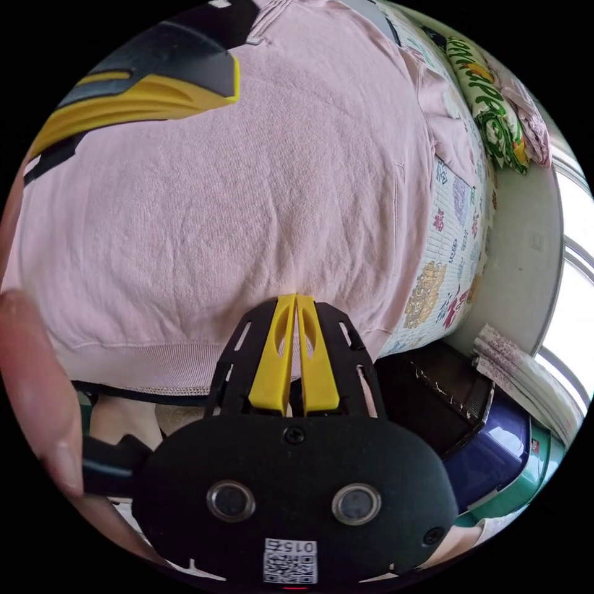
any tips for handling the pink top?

Pinch the fabric gently near an edge and lift slowly so it doesn't bunch up.

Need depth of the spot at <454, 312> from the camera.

47.1 cm

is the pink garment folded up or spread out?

spread out

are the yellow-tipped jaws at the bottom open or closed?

closed, or very nearly

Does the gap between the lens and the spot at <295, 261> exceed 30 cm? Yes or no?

no

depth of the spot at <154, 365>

12.5 cm

